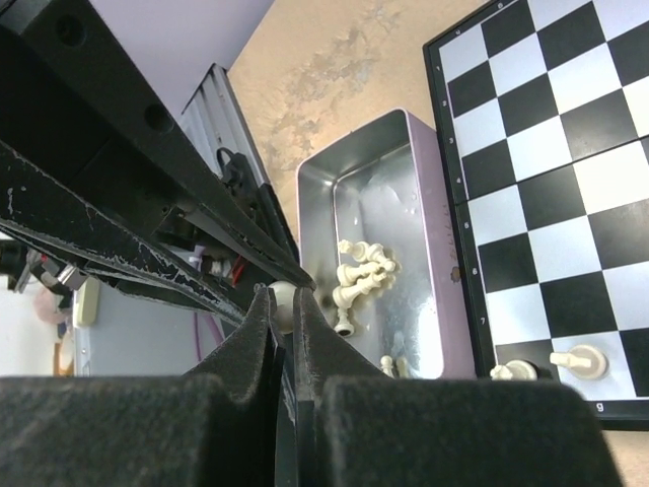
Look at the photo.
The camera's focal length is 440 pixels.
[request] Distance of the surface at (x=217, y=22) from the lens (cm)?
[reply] The z-distance from the camera to the surface at (x=217, y=22) is 59.4 cm.
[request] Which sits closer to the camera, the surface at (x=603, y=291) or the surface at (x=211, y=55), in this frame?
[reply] Between the surface at (x=603, y=291) and the surface at (x=211, y=55), the one more in the foreground is the surface at (x=603, y=291).
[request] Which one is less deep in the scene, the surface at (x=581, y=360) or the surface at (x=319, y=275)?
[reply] Between the surface at (x=581, y=360) and the surface at (x=319, y=275), the one closer to the camera is the surface at (x=581, y=360).
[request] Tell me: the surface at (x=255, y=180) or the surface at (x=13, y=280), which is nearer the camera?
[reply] Looking at the surface at (x=255, y=180) and the surface at (x=13, y=280), what sits nearer the lens is the surface at (x=255, y=180).
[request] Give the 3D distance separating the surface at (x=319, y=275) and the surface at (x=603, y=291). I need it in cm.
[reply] The distance separating the surface at (x=319, y=275) and the surface at (x=603, y=291) is roughly 20.1 cm.
